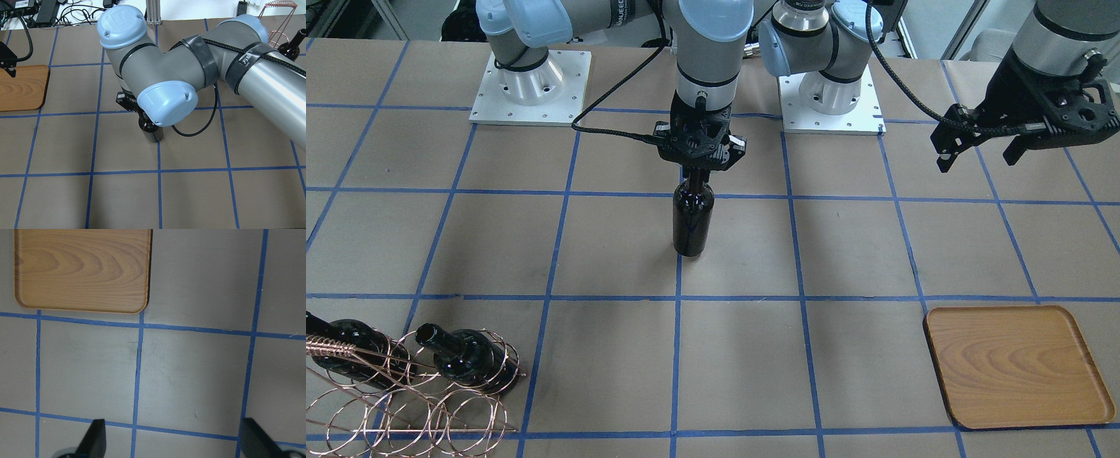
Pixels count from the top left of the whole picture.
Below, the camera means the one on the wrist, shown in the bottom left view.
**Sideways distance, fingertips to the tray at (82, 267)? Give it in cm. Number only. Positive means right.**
-17.2

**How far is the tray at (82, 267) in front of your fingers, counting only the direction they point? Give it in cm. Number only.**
34.9

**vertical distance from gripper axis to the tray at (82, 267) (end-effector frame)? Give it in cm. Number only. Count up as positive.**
19.1

